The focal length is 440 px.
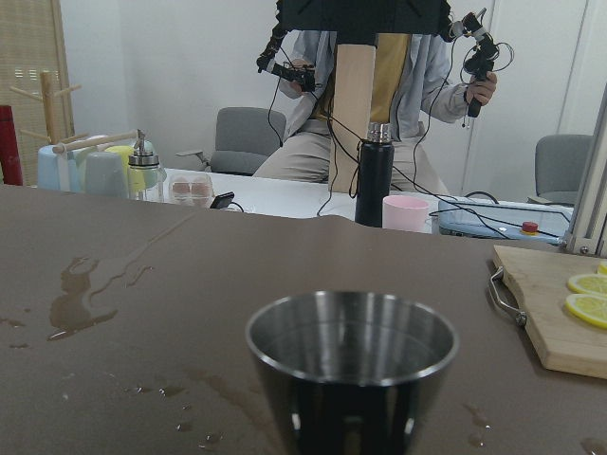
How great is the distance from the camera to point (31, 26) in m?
1.678

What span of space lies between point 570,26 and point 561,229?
1.754m

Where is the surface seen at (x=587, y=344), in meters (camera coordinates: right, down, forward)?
(0.225, 0.091, 0.349)

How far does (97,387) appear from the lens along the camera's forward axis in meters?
0.303

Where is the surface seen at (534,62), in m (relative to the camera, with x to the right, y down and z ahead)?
(1.167, -0.852, 2.227)

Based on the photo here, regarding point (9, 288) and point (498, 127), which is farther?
point (498, 127)

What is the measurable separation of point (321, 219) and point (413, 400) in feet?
1.548

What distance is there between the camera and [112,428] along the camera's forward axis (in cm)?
26.8

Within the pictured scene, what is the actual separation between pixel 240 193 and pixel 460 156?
1619 mm

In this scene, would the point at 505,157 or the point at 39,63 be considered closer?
the point at 39,63

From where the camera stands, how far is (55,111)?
1.054 meters

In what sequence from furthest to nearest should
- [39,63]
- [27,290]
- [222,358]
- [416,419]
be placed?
[39,63] > [27,290] > [222,358] > [416,419]

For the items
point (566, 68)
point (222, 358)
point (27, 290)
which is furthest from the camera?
point (566, 68)

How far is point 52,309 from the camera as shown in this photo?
0.394 meters

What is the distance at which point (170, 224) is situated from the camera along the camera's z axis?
62.6 centimetres

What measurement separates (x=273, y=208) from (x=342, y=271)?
2.011ft

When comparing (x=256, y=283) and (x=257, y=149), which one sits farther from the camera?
(x=257, y=149)

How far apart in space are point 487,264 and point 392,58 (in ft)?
3.786

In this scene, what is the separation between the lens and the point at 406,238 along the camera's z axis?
0.618m

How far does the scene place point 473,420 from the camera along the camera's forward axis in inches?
11.41

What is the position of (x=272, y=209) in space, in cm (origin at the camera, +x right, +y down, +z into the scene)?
(-7.6, -4.9, 107.5)

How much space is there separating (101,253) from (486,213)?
32.64 inches

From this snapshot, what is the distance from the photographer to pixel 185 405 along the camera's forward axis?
0.953 ft
